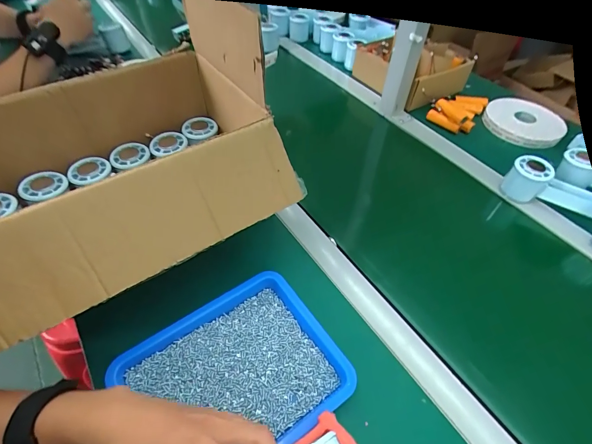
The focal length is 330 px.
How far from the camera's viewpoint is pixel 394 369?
382mm

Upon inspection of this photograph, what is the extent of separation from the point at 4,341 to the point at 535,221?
713mm

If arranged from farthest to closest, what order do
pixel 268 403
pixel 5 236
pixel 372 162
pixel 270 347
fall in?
pixel 372 162
pixel 270 347
pixel 268 403
pixel 5 236

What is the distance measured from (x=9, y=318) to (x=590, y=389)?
782mm

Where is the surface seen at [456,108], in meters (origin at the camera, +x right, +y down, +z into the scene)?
(0.345, -0.244, 0.707)

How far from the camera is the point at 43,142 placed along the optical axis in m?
0.483

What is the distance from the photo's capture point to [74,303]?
29.8cm

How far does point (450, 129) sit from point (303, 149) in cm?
31.1

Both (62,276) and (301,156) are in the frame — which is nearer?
(62,276)

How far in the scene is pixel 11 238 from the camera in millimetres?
283

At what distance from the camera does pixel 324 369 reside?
1.192ft

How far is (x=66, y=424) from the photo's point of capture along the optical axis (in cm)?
25.3

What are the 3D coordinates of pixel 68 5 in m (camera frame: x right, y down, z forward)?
(-0.512, -0.486, 0.739)

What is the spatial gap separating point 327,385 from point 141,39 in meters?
1.110

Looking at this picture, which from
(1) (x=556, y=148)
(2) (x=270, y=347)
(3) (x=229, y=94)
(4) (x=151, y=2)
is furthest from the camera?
(4) (x=151, y=2)

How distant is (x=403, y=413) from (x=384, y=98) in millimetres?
583

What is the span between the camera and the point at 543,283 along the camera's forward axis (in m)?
0.592

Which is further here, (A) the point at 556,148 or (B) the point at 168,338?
(A) the point at 556,148

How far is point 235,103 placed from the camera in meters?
0.475

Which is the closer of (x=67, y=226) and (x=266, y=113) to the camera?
(x=67, y=226)

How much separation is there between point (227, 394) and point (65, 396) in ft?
0.474

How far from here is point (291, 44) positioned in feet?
3.060

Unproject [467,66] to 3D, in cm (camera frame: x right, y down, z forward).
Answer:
(38.0, -34.5, 72.7)
